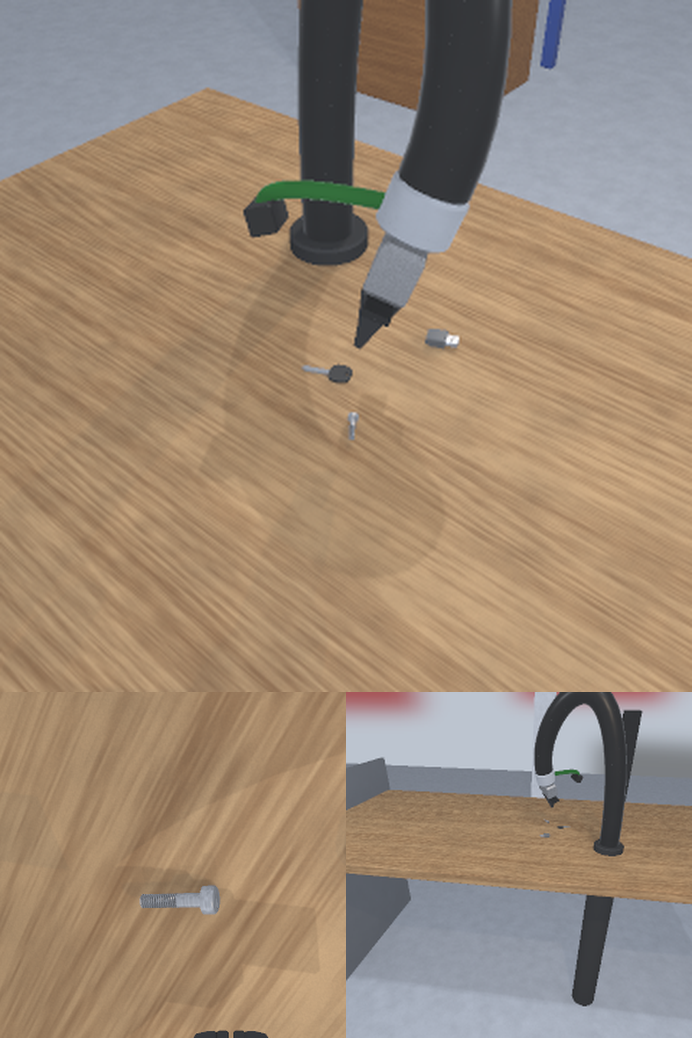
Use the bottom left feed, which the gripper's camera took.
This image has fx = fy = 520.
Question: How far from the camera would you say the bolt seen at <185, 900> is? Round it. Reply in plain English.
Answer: The bolt seen at <185, 900> lies at roughly 0.18 m from the camera.

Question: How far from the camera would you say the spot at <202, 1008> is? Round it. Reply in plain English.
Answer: The spot at <202, 1008> lies at roughly 0.20 m from the camera.

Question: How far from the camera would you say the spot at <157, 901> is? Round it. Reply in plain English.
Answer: The spot at <157, 901> lies at roughly 0.18 m from the camera.

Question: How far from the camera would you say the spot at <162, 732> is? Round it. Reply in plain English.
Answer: The spot at <162, 732> lies at roughly 0.17 m from the camera.

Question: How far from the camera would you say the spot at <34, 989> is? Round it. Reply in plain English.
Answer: The spot at <34, 989> lies at roughly 0.22 m from the camera.

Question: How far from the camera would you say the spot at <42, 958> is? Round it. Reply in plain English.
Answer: The spot at <42, 958> lies at roughly 0.21 m from the camera.

